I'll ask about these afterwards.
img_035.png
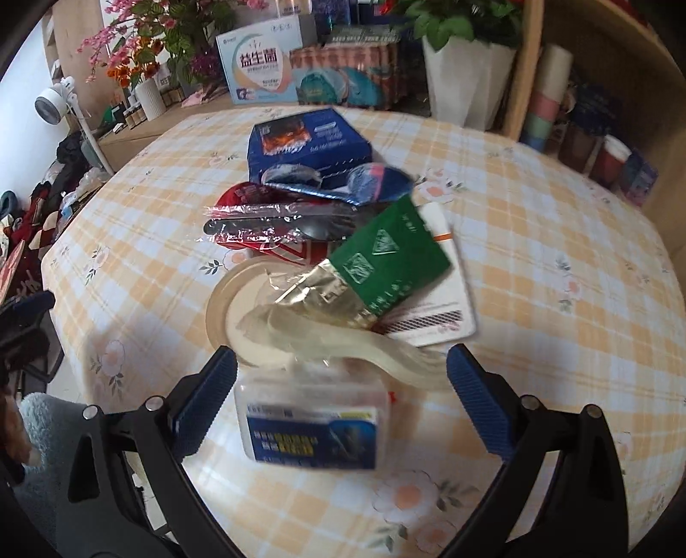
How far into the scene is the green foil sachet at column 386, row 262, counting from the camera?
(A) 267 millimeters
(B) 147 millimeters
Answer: (B) 147 millimeters
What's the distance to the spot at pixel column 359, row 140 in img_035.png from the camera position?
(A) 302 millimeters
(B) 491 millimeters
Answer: (A) 302 millimeters
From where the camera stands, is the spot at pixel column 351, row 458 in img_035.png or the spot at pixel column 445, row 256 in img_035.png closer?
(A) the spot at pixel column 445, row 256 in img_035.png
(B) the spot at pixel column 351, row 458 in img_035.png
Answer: (B) the spot at pixel column 351, row 458 in img_035.png
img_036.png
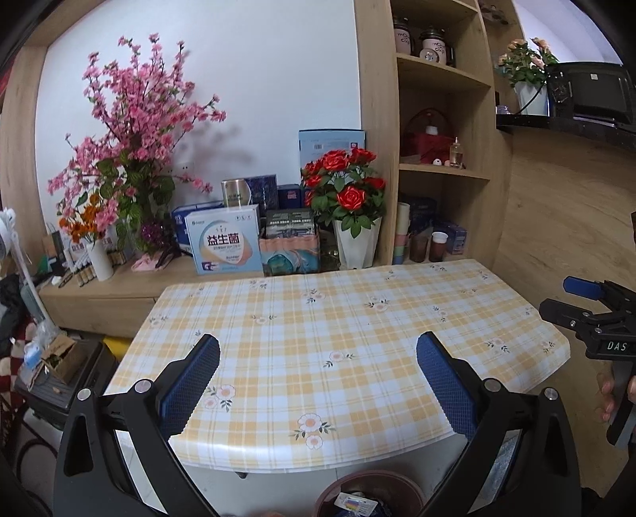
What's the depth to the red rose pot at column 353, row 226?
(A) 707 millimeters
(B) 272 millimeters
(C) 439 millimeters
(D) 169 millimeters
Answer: (A) 707 millimeters
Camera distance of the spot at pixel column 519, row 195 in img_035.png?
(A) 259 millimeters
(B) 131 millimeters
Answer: (A) 259 millimeters
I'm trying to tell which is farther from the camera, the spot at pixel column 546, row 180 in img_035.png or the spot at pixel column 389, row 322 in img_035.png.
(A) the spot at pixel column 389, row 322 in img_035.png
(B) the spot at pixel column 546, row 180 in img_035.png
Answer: (B) the spot at pixel column 546, row 180 in img_035.png
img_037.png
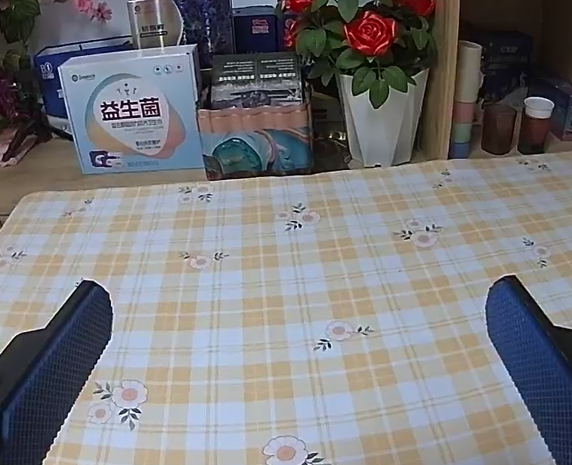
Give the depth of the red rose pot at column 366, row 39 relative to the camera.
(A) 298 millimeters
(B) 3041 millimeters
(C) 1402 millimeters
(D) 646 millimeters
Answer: (D) 646 millimeters
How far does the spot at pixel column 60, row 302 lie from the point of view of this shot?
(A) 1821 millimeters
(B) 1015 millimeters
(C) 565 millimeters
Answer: (C) 565 millimeters
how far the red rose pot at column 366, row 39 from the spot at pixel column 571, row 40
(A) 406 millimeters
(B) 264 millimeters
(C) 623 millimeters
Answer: (C) 623 millimeters
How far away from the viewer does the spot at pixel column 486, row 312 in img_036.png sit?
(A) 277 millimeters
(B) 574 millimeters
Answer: (B) 574 millimeters
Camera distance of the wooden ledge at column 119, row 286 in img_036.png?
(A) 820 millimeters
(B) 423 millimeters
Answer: (A) 820 millimeters
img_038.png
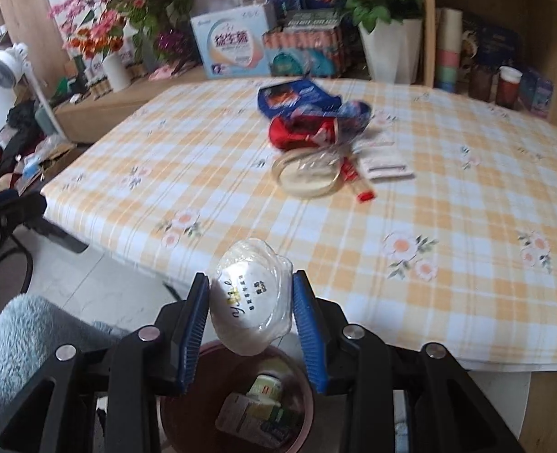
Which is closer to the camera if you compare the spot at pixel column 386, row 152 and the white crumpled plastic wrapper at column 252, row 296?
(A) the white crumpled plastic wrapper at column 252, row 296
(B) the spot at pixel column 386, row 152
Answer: (A) the white crumpled plastic wrapper at column 252, row 296
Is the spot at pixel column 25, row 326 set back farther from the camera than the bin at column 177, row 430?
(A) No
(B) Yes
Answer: (A) No
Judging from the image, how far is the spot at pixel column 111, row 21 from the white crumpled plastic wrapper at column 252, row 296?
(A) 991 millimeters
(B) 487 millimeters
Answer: (A) 991 millimeters
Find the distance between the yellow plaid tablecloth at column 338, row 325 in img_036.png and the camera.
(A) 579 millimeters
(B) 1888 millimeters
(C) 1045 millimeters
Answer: (A) 579 millimeters
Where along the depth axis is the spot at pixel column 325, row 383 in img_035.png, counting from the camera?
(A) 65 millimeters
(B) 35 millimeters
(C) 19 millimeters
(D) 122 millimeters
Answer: (D) 122 millimeters
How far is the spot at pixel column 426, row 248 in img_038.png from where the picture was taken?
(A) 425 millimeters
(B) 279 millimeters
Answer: (B) 279 millimeters
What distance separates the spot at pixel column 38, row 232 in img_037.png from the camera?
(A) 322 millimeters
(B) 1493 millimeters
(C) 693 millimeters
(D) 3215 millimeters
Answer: (C) 693 millimeters
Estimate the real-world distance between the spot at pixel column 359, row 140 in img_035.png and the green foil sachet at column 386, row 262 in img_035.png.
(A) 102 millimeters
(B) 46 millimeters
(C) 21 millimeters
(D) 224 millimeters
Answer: (D) 224 millimeters
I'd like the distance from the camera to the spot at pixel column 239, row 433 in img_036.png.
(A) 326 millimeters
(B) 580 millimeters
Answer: (A) 326 millimeters
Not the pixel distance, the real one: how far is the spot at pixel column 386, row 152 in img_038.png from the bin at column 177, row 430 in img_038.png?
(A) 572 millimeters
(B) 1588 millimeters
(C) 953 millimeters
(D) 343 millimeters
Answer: (A) 572 millimeters
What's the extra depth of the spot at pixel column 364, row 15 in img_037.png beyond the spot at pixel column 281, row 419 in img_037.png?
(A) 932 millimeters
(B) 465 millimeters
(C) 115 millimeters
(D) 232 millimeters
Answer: (D) 232 millimeters
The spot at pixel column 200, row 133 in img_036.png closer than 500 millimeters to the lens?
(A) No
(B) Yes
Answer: (A) No
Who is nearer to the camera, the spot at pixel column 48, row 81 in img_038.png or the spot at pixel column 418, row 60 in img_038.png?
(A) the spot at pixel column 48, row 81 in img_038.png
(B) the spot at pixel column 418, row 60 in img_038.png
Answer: (B) the spot at pixel column 418, row 60 in img_038.png
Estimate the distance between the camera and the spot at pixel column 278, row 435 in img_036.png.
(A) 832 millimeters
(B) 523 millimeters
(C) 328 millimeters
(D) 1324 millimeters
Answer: (C) 328 millimeters
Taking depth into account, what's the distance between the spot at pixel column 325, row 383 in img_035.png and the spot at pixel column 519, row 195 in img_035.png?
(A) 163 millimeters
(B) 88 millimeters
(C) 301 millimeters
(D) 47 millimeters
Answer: (C) 301 millimeters
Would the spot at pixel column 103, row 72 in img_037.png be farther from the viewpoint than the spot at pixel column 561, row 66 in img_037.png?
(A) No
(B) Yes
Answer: (A) No
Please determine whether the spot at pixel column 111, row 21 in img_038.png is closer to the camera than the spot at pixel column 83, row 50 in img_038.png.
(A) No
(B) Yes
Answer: (B) Yes
